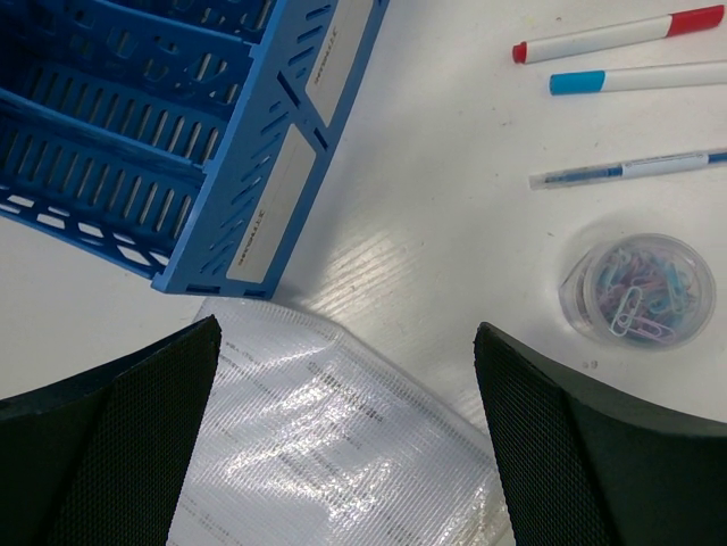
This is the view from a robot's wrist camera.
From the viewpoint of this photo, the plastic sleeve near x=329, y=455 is 0.285 meters away.
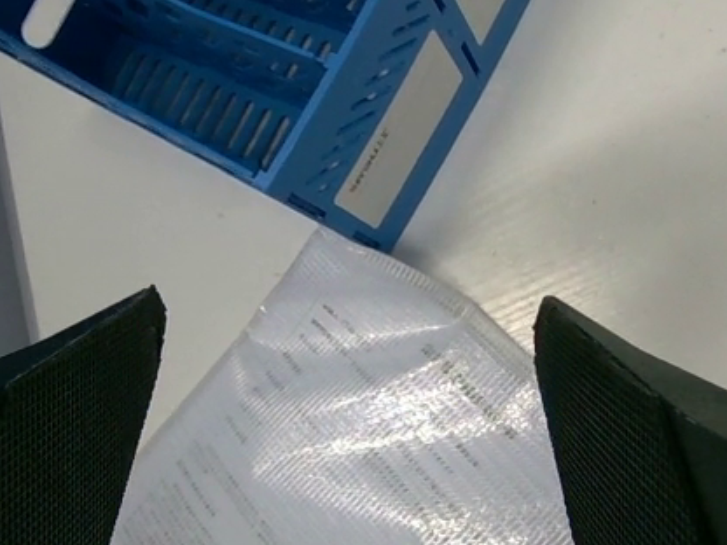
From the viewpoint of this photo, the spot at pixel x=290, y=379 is 0.366 meters away.
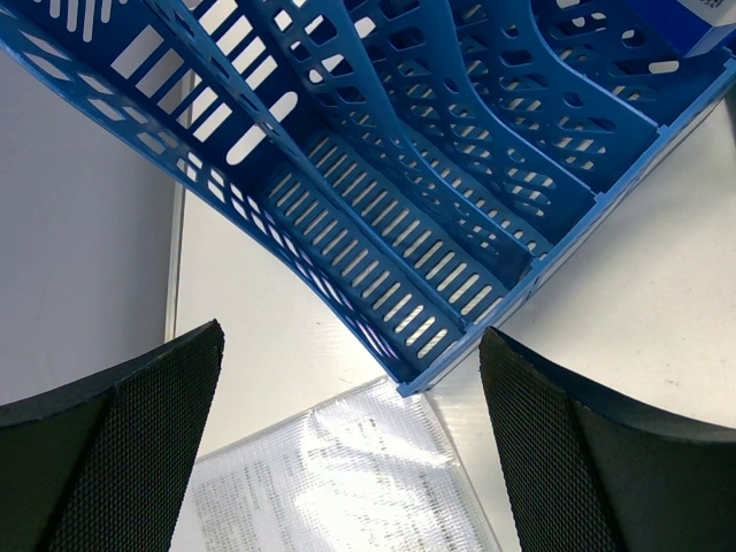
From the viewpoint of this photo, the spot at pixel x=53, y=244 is 0.377 meters away.
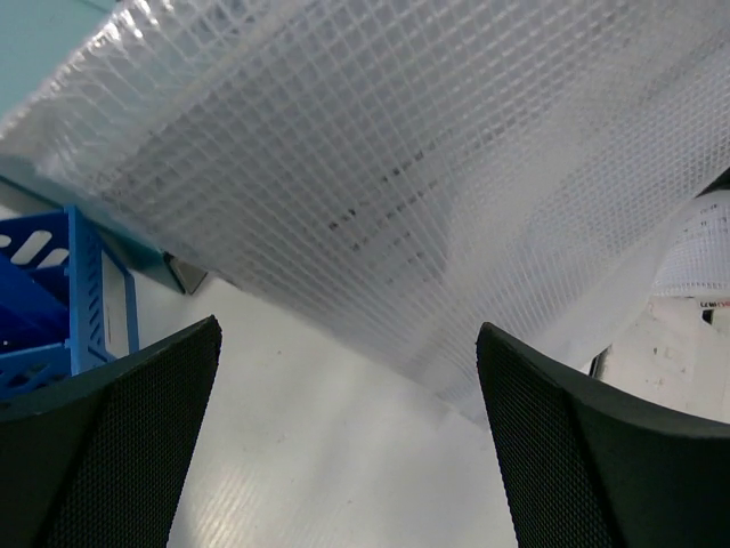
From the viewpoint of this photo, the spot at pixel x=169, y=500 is 0.113 meters away.
